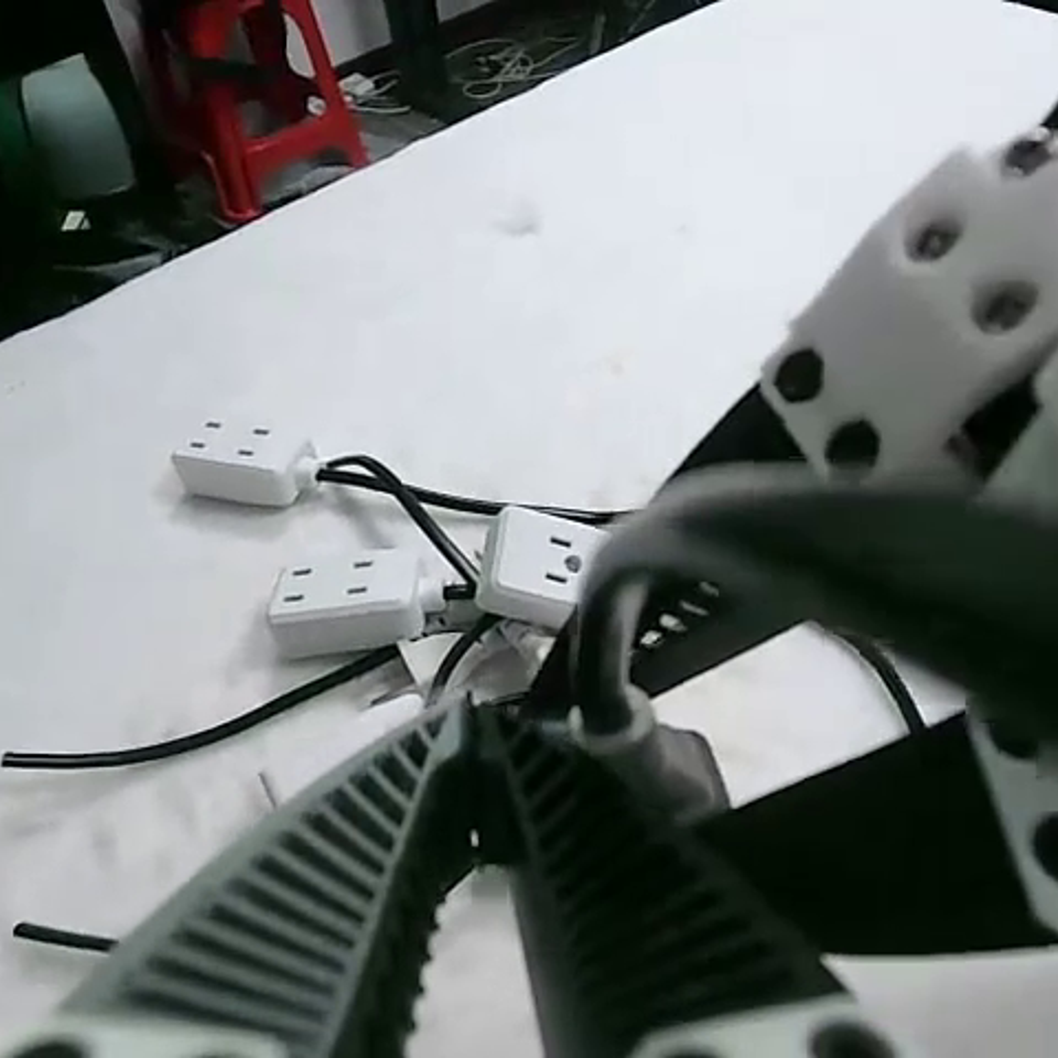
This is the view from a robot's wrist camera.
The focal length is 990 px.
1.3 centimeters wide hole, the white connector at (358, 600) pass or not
no
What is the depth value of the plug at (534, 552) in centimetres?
30.2 centimeters
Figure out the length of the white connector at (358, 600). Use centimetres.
5.6 centimeters
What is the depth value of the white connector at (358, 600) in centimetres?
31.9 centimeters
